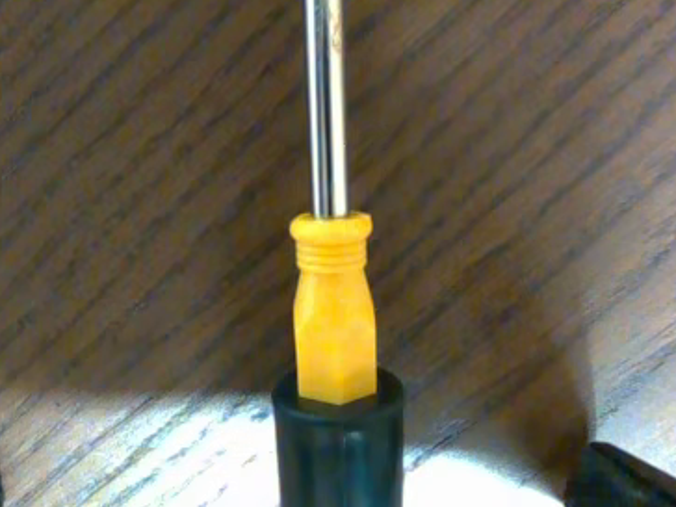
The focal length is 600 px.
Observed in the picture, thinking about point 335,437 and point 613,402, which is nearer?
point 335,437

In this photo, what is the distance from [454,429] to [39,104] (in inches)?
3.01

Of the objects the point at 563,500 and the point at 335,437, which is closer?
the point at 335,437

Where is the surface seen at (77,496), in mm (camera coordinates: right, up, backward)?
(-42, -39, -92)

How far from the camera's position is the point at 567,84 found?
0.273 ft

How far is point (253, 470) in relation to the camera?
9.4cm

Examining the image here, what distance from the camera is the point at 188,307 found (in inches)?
3.40

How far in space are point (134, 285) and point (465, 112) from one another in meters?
0.052

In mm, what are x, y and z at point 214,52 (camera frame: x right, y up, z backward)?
(-16, 26, -78)

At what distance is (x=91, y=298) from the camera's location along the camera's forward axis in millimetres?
85

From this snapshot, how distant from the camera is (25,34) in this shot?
0.247 feet

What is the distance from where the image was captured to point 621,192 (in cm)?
8.8

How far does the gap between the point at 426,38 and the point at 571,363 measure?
0.052 meters

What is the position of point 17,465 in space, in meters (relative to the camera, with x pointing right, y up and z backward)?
(-0.051, -0.034, -0.090)

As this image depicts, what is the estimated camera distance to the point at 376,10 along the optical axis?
79 mm

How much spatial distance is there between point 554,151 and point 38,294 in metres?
0.075

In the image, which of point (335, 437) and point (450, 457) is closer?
point (335, 437)

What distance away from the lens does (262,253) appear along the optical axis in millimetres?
85

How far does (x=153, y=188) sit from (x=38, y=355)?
1.24 inches

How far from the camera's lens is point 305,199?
84 mm

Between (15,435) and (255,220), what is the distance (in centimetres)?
5.1
